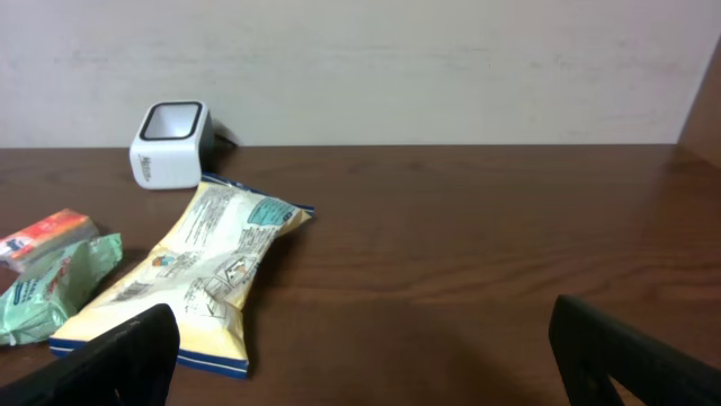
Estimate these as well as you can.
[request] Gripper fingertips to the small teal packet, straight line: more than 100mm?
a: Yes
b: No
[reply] a
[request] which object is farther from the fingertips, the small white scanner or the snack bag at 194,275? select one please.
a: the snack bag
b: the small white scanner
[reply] b
